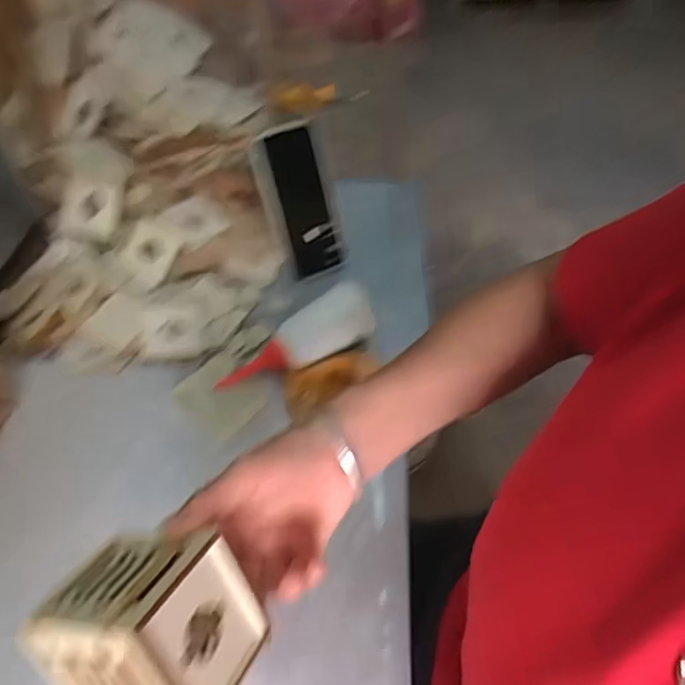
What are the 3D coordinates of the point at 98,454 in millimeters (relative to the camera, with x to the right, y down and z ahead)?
(-231, 107, 501)

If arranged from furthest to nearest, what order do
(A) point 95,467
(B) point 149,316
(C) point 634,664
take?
(B) point 149,316 → (A) point 95,467 → (C) point 634,664

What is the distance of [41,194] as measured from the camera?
0.650m

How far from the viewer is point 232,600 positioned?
0.264 metres

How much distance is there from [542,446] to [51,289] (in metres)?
0.549

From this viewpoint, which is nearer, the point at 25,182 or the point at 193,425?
the point at 193,425

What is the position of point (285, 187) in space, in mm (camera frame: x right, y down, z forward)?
(-120, -300, 1136)

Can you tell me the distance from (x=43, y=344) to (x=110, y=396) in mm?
99

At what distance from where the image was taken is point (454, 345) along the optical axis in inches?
14.52

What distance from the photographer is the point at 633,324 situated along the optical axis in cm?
27.7

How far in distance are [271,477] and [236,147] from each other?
49.0cm

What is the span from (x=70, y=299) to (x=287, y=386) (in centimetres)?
27.1

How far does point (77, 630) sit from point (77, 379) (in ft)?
1.281

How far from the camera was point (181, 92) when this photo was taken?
2.149ft

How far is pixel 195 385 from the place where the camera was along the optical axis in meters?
0.540

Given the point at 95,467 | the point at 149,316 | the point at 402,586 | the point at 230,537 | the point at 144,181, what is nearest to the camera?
the point at 230,537

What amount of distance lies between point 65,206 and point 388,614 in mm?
573

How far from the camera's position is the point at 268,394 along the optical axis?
0.548 m

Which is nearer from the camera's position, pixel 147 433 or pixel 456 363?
pixel 456 363

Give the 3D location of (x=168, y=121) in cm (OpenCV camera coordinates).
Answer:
(-20.3, -24.9, 65.5)

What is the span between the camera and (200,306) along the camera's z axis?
62.2 centimetres

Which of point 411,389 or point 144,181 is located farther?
point 144,181

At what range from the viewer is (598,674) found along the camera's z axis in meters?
0.204
